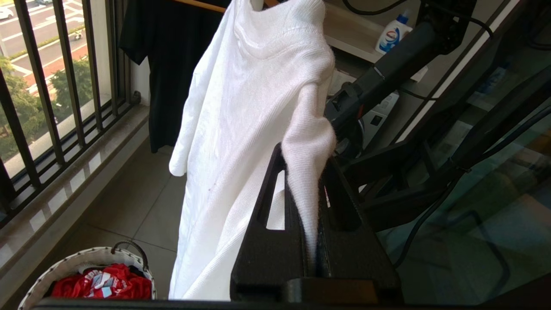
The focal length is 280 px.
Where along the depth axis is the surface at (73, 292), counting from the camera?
Close to 0.858m.

